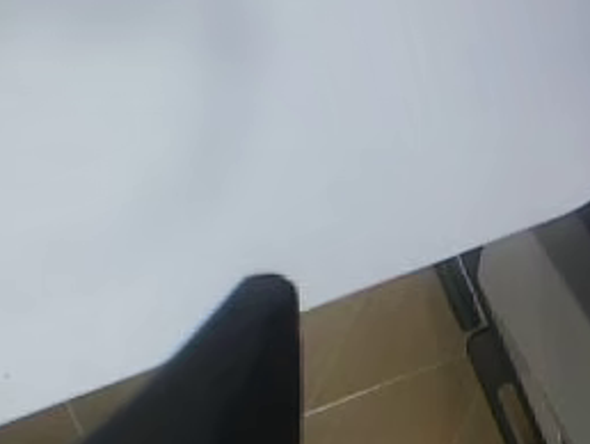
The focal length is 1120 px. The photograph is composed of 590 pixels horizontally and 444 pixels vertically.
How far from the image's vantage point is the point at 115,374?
323 millimetres

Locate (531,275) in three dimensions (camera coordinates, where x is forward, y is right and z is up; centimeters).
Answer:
(86.1, 18.0, -4.3)

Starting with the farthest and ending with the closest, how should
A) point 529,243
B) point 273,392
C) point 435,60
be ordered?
point 529,243
point 435,60
point 273,392

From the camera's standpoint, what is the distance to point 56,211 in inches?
12.20

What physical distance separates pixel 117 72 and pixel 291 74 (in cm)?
4.4

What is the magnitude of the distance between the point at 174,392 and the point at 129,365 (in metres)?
0.229

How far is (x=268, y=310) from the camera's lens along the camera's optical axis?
4.33 inches

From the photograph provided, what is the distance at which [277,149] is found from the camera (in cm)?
30.3

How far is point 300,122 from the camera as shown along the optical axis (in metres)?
0.300

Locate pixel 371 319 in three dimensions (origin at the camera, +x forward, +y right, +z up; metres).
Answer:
(1.236, 0.083, -0.104)

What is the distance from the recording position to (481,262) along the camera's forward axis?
1.010m

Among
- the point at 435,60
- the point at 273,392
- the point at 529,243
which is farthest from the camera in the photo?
the point at 529,243

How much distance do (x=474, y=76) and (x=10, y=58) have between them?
0.119m

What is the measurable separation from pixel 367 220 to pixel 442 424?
0.997 m

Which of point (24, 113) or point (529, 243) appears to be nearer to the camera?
point (24, 113)

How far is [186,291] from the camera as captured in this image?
12.42 inches

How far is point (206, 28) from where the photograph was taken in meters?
0.293

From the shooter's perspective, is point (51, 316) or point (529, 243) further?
point (529, 243)

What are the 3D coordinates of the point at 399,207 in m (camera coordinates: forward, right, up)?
(0.306, 0.028, 0.004)

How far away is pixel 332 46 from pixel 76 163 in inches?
2.87

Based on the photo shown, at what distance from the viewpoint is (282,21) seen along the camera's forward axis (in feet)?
0.958

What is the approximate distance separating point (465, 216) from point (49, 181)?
110mm
